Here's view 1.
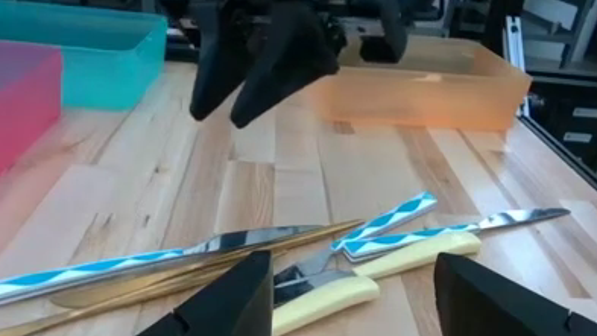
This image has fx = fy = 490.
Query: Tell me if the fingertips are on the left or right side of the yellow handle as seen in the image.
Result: left
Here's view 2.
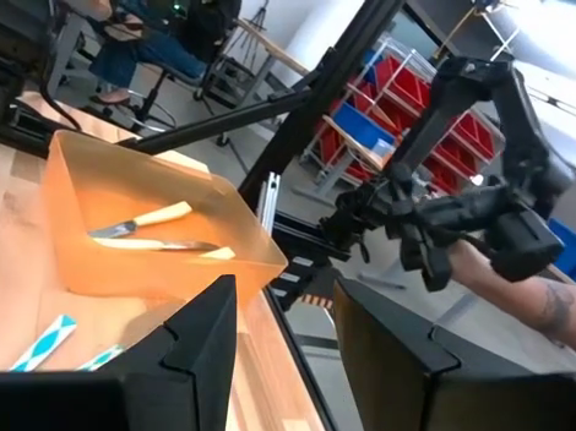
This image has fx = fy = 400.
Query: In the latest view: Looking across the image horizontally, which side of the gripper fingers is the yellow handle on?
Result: left
